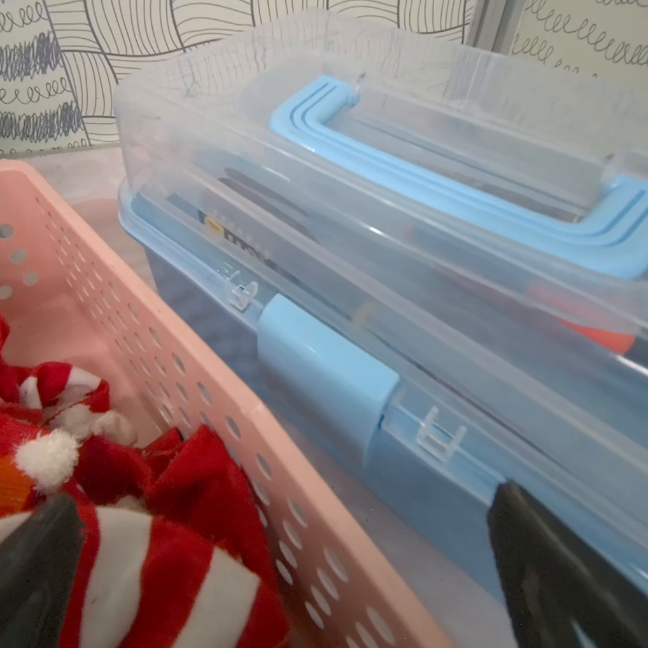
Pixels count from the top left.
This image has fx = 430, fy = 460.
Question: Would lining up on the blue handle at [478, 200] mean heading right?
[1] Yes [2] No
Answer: 1

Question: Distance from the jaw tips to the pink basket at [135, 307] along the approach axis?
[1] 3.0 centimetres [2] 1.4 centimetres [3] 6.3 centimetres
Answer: 3

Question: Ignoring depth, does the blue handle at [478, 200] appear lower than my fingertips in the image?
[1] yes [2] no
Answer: 2

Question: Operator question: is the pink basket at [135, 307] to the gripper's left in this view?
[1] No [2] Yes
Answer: 2

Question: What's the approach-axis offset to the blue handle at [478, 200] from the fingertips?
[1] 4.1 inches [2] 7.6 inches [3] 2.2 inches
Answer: 3

